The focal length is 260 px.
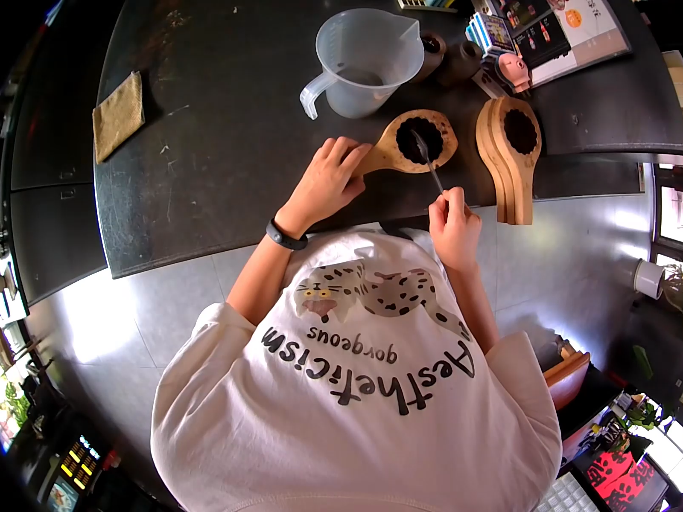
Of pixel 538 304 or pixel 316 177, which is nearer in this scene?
pixel 316 177

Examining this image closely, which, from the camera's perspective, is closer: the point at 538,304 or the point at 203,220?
the point at 203,220

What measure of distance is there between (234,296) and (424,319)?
26.0 cm

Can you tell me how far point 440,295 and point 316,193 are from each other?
0.198m

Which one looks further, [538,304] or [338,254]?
[538,304]

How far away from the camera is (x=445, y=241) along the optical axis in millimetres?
324

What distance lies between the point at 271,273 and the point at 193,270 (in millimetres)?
1200

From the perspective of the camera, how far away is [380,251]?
0.354 meters

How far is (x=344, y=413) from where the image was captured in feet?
0.529

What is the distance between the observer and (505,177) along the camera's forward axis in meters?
0.363

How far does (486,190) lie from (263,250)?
39.9 centimetres

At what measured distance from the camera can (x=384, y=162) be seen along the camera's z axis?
1.191ft

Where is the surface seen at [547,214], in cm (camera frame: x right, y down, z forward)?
(134.1, -28.4, 131.2)

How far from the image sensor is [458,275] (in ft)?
1.134

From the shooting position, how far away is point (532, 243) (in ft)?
4.627

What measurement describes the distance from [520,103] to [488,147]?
10.6cm

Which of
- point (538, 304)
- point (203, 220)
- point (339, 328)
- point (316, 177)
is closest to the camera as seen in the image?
point (339, 328)

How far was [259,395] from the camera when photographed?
17.3 cm

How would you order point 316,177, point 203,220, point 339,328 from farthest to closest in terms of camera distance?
point 203,220 → point 316,177 → point 339,328

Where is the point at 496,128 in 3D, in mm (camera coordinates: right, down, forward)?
(235, -202, 318)

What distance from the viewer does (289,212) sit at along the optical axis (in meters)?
0.342

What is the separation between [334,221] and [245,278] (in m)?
0.186

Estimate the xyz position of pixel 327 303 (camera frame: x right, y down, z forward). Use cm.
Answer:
(-1.3, 4.4, 24.2)
